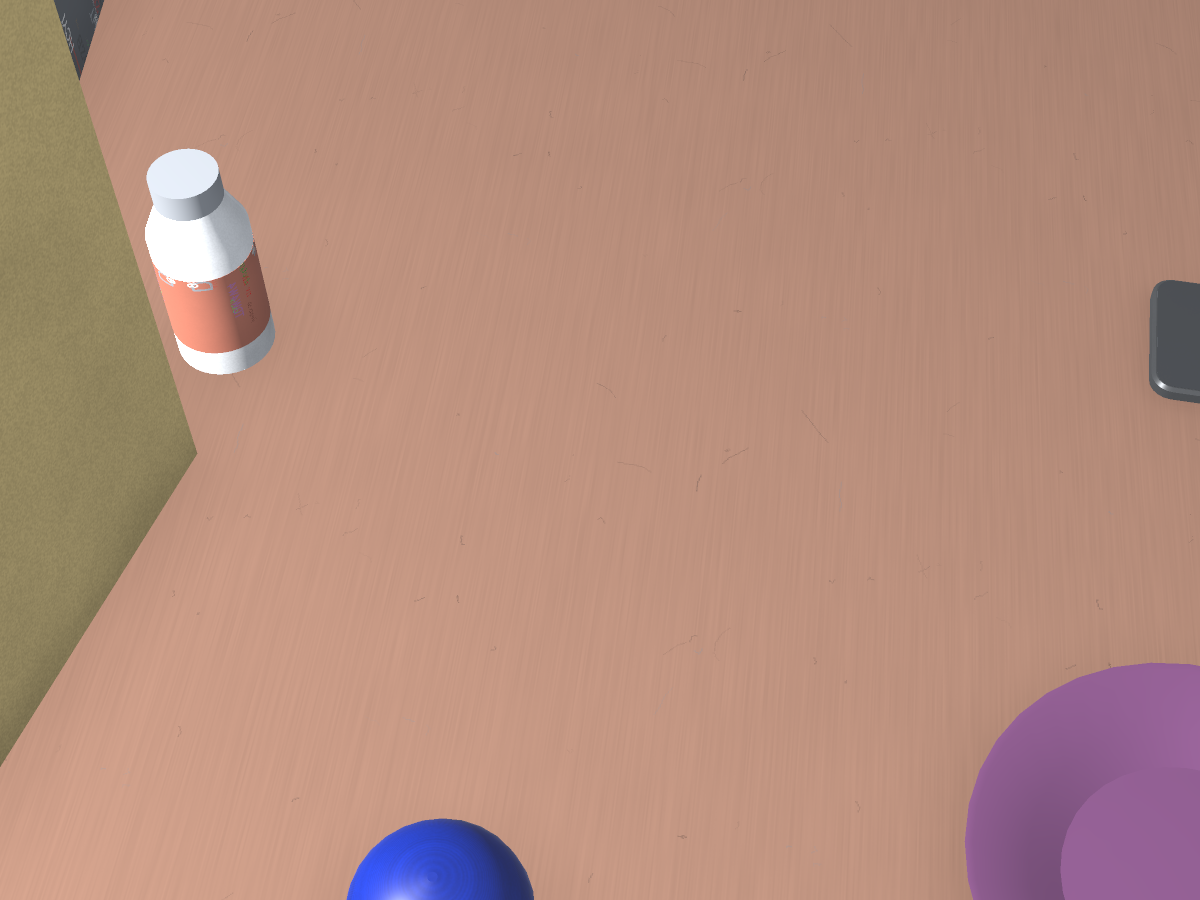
Prompt: Kindly provide the distance between the bottle at 207,265 and the spot at 216,361.
Response: ~6.3 cm.

Prompt: Which one is more in the foreground, the spot at 1129,258 or the spot at 16,455?
Response: The spot at 16,455.

Prompt: The spot at 64,93 closer than the bottle at 207,265? (yes/no)
Response: Yes.

Prompt: Looking at this photo, is the spot at 159,344 farther from the camera than the spot at 747,199? (yes/no)
Response: No.

